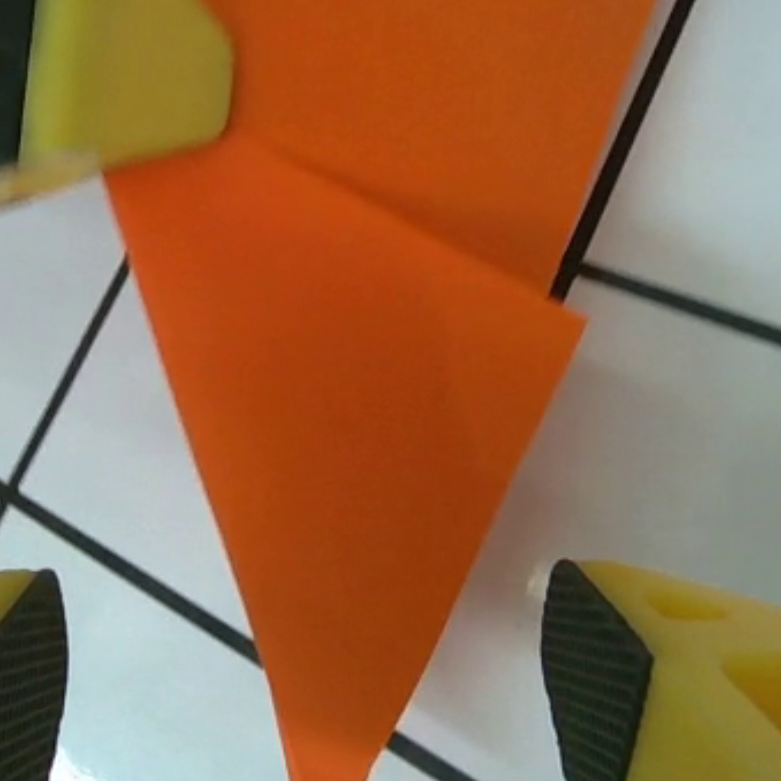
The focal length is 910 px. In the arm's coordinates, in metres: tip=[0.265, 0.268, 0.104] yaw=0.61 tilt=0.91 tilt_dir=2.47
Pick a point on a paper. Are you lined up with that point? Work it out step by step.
Paper: pixel (402, 178)
Spot straight below the gripper: (434, 627)
Gap right in the image ≈ 0.006 m, after correcting for the viewing angle (in raw pixels, the point is left of the landing spot)
Gap up in the image ≈ 0.066 m
Image right, in the arm's axes = (cos(yaw), sin(yaw)) = (cos(0.61), sin(0.61)) = (0.820, 0.573)
Image up, in the arm's axes = (-sin(yaw), cos(yaw)) = (-0.573, 0.820)
Move = gap right × image right + gap up × image up = 0.006 × (0.820, 0.573) + 0.066 × (-0.573, 0.820) = (-0.033, 0.058) m
New position = tip + move = (0.265, 0.268) + (-0.033, 0.058) = (0.232, 0.326) m
Length of the move = √((-0.033)² + 0.058²) = 0.067 m
Lined up (within 0.02 m)? 0.067 ≥ 0.02, so no
